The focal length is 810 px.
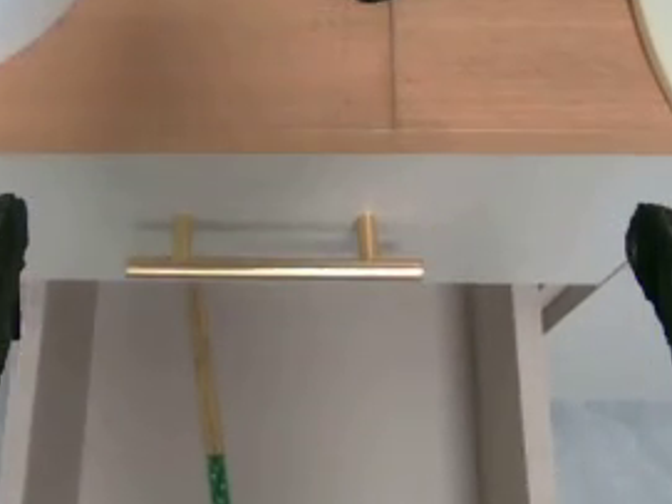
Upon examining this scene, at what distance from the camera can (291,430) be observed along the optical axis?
0.66m

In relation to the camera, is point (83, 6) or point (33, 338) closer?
point (83, 6)

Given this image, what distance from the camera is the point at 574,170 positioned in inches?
12.48

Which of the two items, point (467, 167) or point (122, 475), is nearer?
point (467, 167)

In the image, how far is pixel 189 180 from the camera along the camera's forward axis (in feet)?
1.03

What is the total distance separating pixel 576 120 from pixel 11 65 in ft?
0.70

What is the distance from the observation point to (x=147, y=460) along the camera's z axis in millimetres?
649

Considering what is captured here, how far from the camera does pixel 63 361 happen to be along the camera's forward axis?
584 mm

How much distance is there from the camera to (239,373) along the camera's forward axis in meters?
0.67

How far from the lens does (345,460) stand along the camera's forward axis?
65.7 centimetres

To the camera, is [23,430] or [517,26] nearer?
[517,26]

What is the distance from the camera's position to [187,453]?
654 millimetres

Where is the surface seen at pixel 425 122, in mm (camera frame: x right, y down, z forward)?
(32, -47, 300)

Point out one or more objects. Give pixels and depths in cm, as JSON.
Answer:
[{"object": "open drawer", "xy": [514, 495], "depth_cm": 55.8}]

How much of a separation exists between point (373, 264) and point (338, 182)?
0.274 ft

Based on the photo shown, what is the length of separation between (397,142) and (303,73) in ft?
0.15

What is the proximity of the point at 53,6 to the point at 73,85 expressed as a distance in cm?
3.0

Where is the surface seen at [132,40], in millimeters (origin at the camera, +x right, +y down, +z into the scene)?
(-78, -81, 304)
